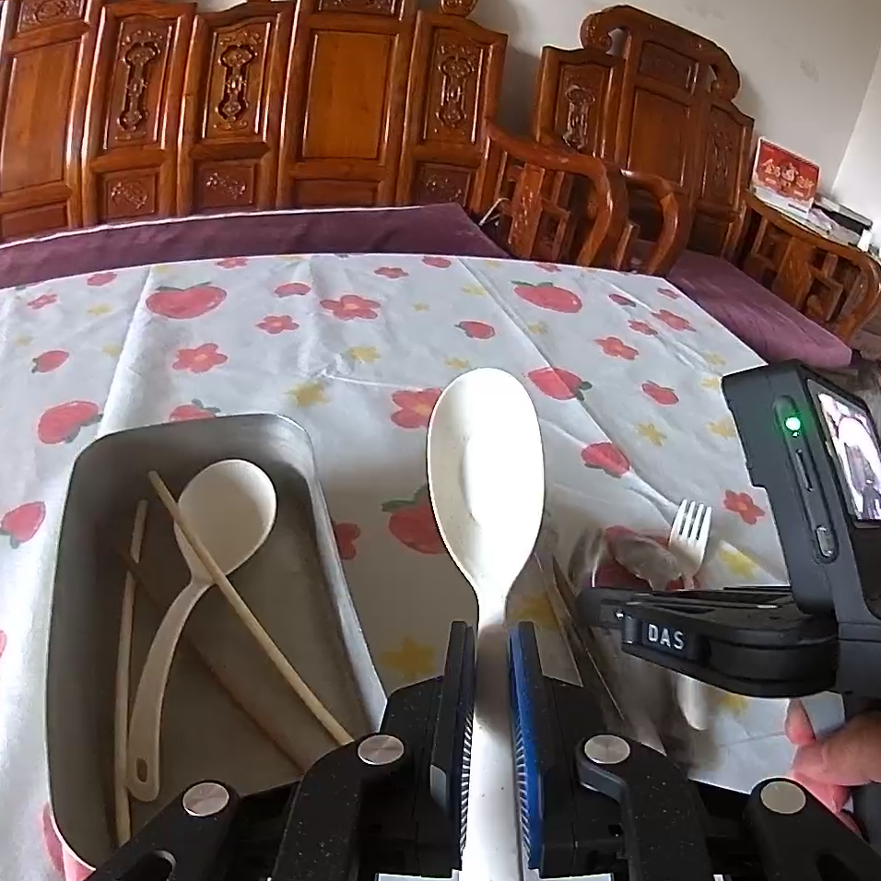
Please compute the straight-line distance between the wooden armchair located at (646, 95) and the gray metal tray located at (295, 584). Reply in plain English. That's roughly 1506 millimetres.
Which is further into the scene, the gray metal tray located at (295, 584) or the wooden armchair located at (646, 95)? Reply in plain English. The wooden armchair is further.
